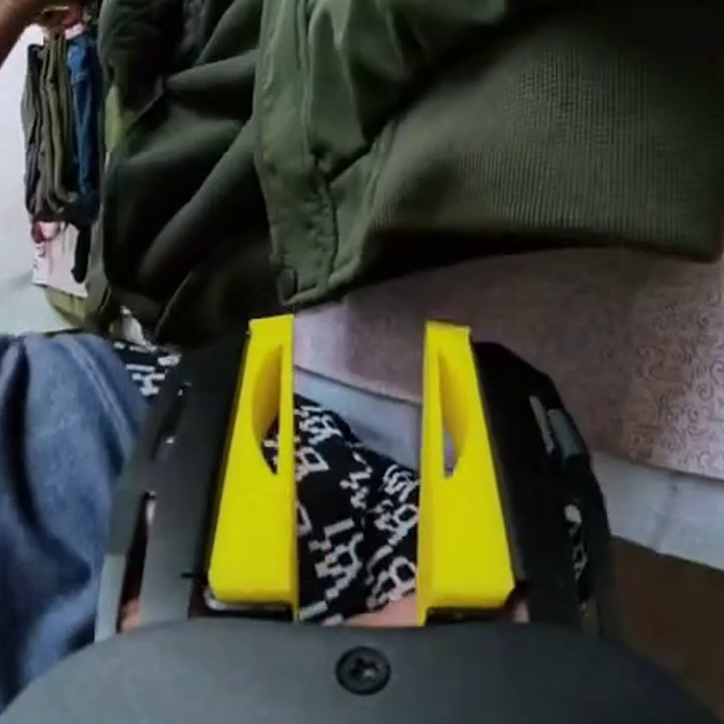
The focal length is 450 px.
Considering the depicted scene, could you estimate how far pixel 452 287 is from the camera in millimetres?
263

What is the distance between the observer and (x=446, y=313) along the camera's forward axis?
271mm

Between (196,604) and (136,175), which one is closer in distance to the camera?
(196,604)

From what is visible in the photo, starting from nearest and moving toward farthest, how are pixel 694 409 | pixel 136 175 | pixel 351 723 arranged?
pixel 351 723
pixel 694 409
pixel 136 175

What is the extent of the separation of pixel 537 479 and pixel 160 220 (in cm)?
44.3

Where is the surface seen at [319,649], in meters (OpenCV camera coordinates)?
(-0.005, 0.036, 0.049)

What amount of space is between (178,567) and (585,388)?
21.1 centimetres

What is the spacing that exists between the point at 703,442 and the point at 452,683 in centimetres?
19.8

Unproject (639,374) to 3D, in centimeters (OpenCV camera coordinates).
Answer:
(13.5, 0.8, 19.5)

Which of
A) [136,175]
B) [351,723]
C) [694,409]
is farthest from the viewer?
[136,175]

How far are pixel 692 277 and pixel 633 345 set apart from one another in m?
0.04

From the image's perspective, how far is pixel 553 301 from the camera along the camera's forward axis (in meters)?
0.22

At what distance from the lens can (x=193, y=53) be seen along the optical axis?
478mm

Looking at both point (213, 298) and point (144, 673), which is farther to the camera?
point (213, 298)

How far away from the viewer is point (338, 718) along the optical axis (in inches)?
1.70

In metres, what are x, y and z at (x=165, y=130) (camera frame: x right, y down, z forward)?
(-0.214, -0.247, 0.417)

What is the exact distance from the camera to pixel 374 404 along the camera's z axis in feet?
1.10

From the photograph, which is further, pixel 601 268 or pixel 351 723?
pixel 601 268

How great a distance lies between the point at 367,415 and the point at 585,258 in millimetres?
198

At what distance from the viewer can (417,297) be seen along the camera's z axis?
0.927 feet

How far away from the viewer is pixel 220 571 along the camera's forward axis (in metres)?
0.06

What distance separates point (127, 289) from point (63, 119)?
0.77 metres

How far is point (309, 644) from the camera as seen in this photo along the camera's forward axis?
50 millimetres
